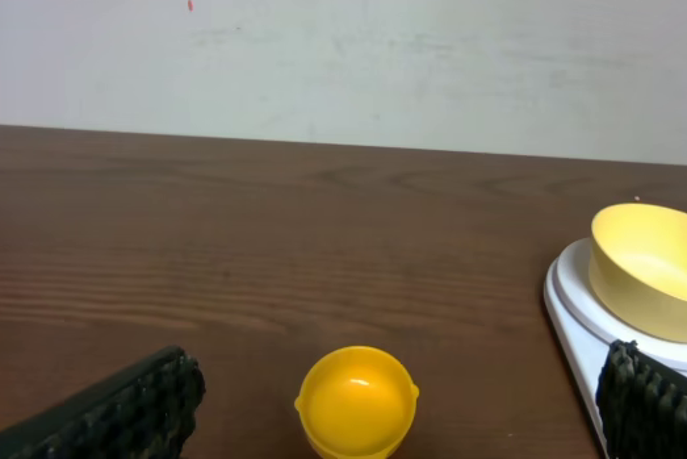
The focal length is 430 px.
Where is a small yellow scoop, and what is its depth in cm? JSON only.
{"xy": [357, 403], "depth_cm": 26.2}
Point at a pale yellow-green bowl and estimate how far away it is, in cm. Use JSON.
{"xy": [679, 271], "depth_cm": 34.0}
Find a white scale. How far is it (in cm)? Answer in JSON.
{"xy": [578, 301], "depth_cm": 31.6}
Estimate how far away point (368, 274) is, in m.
0.374
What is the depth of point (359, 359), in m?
0.262
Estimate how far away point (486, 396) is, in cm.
27.9
